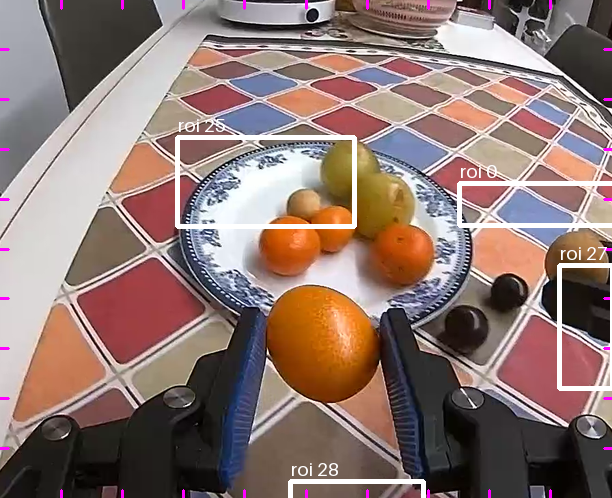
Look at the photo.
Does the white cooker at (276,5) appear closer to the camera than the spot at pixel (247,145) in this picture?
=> No.
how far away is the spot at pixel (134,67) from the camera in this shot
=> About 572 mm.
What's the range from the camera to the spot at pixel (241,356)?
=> About 101 mm.
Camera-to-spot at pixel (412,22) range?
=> About 703 mm.
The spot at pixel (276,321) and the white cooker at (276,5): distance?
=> About 727 mm.
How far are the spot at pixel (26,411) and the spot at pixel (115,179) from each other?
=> About 227 mm.
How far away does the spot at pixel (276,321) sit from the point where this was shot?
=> About 123 mm.
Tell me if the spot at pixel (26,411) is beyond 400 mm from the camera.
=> No.
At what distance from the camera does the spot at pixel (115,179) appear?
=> About 355 mm.
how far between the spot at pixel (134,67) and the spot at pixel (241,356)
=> About 614 mm.
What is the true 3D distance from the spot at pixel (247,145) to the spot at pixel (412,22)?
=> About 513 mm.
